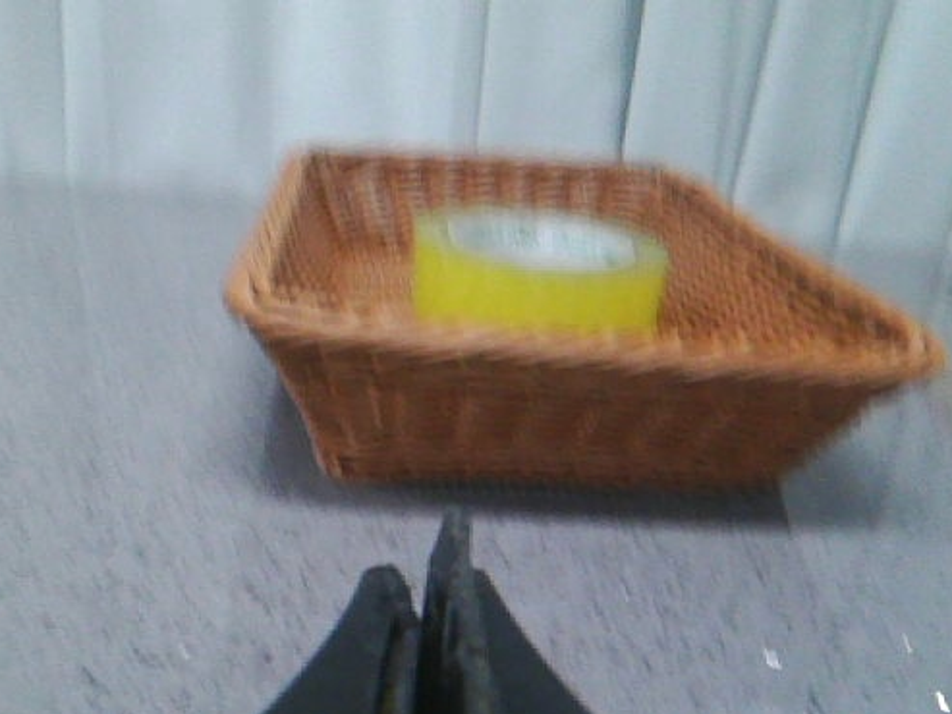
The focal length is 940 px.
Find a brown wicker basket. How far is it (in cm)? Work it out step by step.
Location: (769, 352)
Endpoints: (235, 311), (934, 339)
Apparent size = sqrt((934 - 235)^2 + (339 - 311)^2) = 700 px
True size: about 23.1 cm
Distance = focal length * true size / apparent size = 940 * 23.1 / 700 = 31.0 cm
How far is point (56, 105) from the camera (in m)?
0.71
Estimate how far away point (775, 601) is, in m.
0.29
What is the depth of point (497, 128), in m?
0.74
